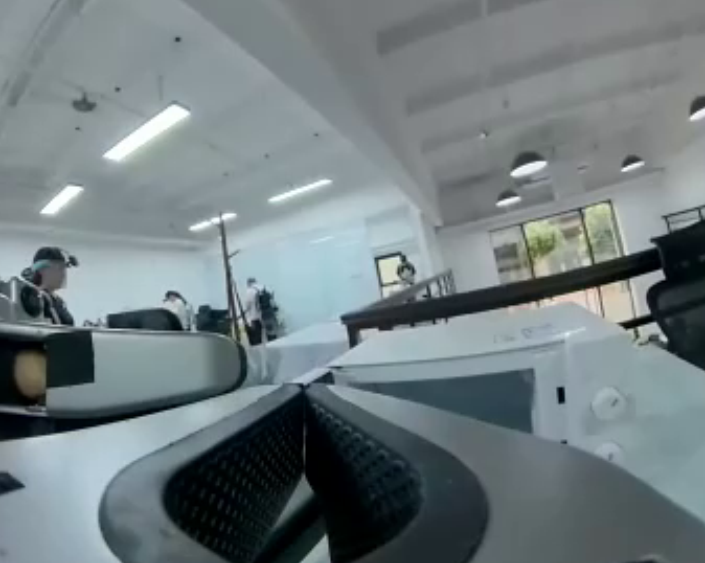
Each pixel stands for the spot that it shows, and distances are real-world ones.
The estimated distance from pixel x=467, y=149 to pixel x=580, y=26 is 2743 mm.
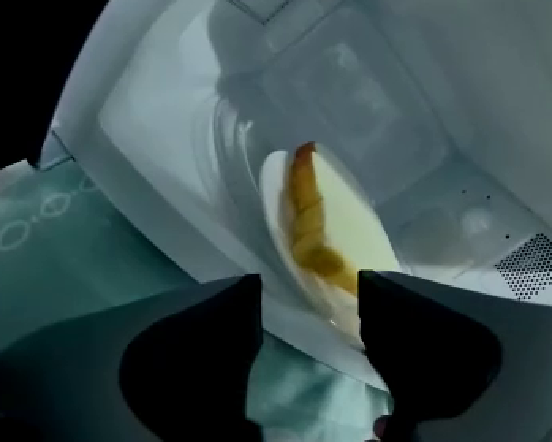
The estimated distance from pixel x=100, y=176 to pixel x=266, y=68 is 253 mm.
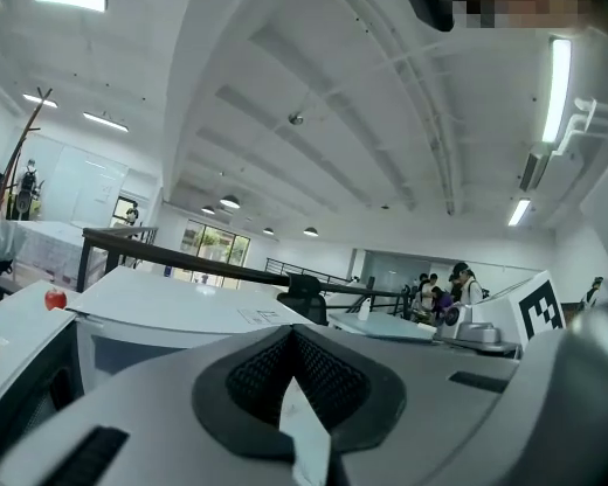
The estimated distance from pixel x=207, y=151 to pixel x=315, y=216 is 4064 mm.
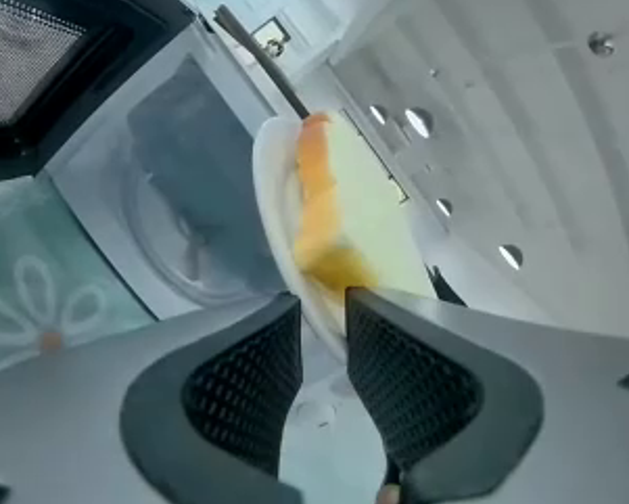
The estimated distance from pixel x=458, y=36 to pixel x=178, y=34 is 4704 mm.
